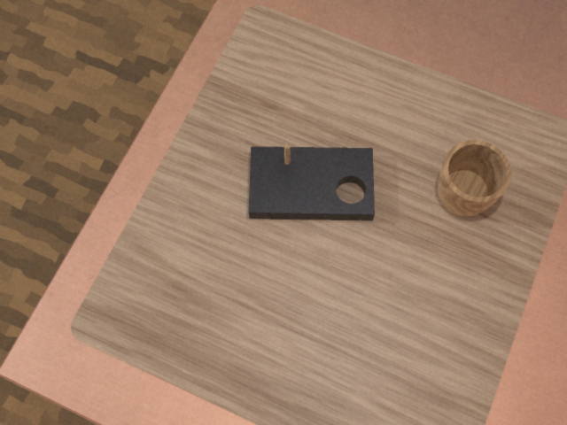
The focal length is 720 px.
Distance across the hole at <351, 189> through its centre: 2.9 cm
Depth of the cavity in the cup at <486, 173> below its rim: 4.9 cm
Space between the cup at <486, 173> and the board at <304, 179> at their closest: 6.2 cm
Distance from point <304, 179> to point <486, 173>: 17.9 cm
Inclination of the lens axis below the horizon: 69°
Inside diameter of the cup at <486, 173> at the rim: 5.4 cm
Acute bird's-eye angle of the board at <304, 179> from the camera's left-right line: 1°
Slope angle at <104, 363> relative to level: 0°
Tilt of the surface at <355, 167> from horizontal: 0°
